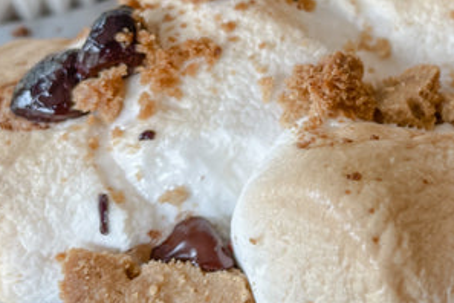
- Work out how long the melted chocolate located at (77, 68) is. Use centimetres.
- I make the melted chocolate located at (77, 68) about 1.8 cm.
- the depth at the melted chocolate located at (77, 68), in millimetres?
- Its depth is about 164 mm.
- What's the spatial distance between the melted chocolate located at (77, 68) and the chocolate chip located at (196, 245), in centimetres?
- Roughly 2.6 cm.
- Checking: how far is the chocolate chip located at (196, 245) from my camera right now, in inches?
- Depth: 6.2 in.
